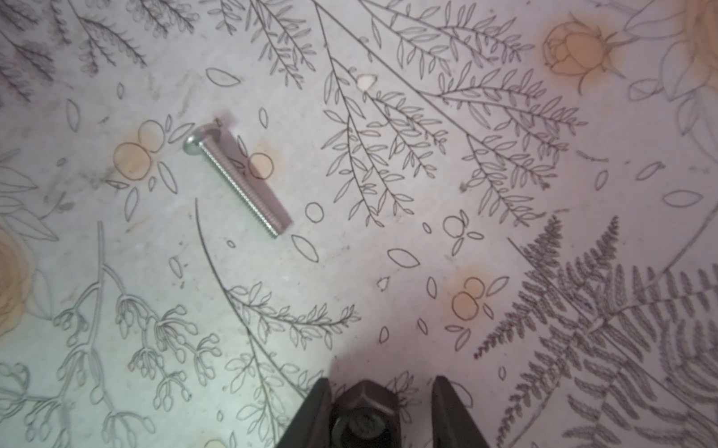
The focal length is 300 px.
[INFO] viewer distance to the surface at column 443, row 103: 0.095 m
[INFO] the surface at column 507, row 144 distance from viewpoint: 0.094 m
[INFO] the surface at column 644, row 366 distance to camera: 0.090 m
[INFO] depth to the surface at column 353, row 204: 0.099 m
[INFO] estimated 3D distance, the surface at column 353, row 204 to the surface at column 430, row 434: 0.075 m
[INFO] camera depth of the surface at column 430, row 434: 0.097 m
